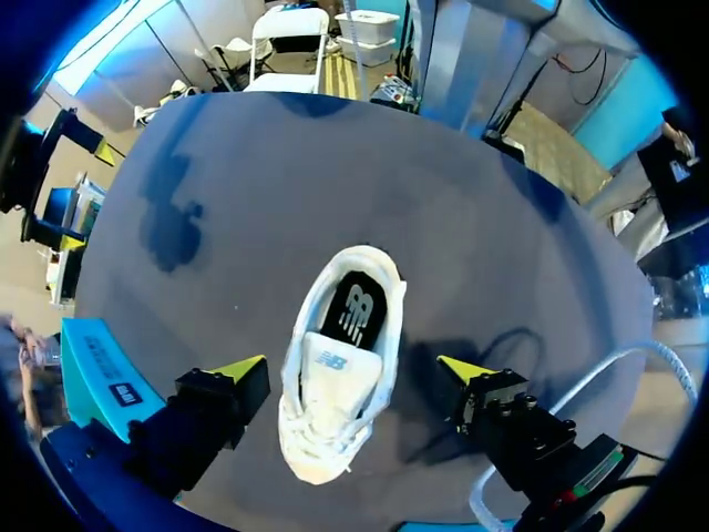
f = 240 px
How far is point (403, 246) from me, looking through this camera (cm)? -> 29.1
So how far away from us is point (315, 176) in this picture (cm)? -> 31.9
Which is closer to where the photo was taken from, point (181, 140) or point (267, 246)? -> point (267, 246)
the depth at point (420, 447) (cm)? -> 23.9
